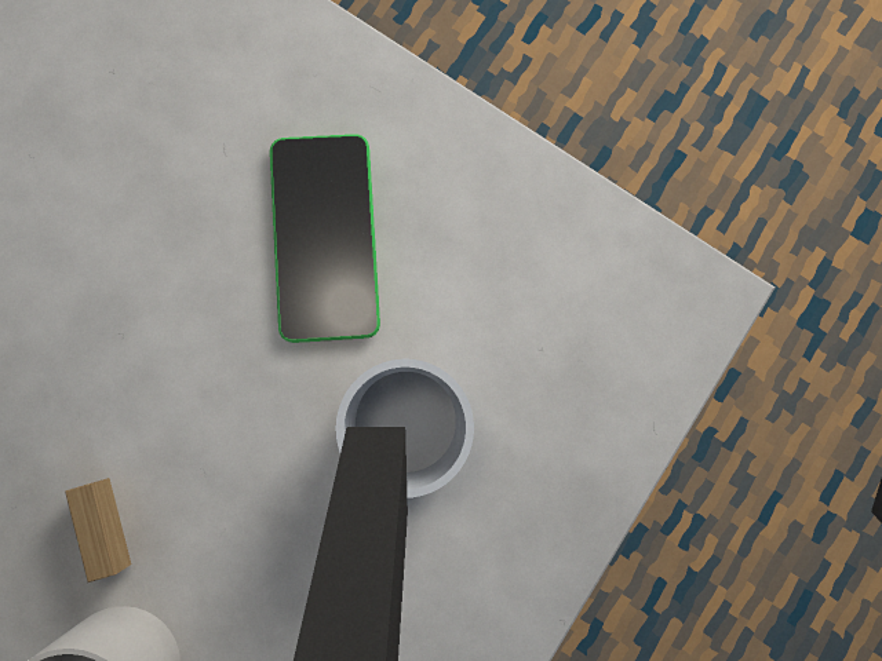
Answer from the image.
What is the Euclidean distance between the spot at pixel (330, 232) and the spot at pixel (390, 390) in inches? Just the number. 4.6
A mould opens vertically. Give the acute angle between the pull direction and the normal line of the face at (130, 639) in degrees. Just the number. 90
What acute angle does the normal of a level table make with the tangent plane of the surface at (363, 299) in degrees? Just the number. 90
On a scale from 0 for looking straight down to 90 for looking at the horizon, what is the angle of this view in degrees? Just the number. 5
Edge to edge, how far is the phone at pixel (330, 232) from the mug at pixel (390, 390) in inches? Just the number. 0.9
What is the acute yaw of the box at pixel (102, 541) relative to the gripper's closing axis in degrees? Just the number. 74
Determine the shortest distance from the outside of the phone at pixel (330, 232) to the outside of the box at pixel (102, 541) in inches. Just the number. 5.9
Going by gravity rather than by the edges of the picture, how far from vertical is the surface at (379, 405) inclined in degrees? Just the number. 90
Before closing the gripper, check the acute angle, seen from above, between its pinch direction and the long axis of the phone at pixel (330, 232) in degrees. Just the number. 86
